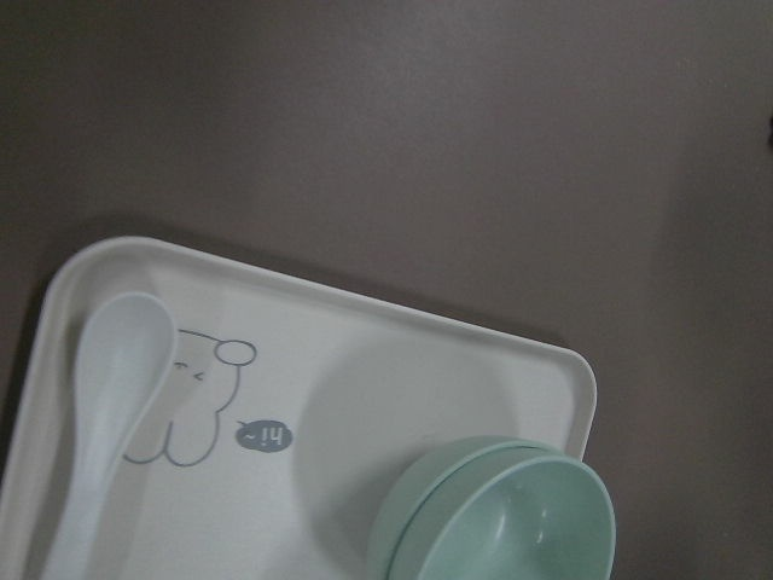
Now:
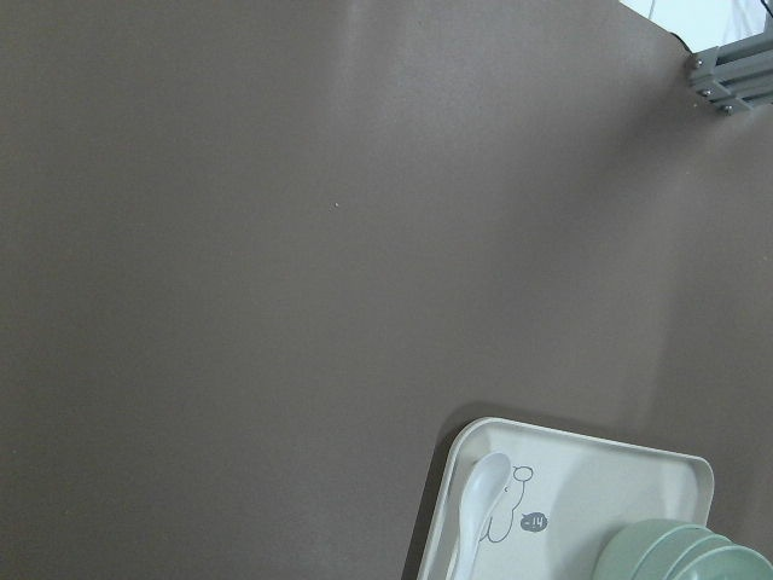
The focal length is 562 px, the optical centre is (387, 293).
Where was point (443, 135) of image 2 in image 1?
out of view
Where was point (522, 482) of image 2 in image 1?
[234, 367]
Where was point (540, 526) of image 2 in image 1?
[278, 443]
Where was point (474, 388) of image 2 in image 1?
[117, 193]
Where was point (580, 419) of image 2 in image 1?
[352, 273]
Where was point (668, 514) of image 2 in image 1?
[523, 436]
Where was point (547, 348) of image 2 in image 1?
[278, 143]
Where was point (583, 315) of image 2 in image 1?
[351, 97]
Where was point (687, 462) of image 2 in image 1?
[553, 357]
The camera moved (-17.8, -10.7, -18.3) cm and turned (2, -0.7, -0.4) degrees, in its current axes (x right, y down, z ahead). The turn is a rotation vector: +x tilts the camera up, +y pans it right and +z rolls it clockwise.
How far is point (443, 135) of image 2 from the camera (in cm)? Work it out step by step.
In image 1: out of view, so can't triangulate
Estimated depth ≈ 40.0 cm
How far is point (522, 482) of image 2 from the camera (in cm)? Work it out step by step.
In image 1: (234, 367)
Lens distortion: small
Corrected for the turn = (234, 367) rotated by (-2, 0.7, 0.4) degrees = (240, 386)
Parallax in x = 240 - 522 = -282 px
Pixels from centre = 240 - 387 = -147 px
Depth = (focal length * move right - pixels from centre * move ahead) / parallax = (562 * (-17.8) - (-147) * (-18.3)) / (-282) = (-10003.6 - 2690.1) / (-282) = -12693.7 / (-282) = 45.0 cm
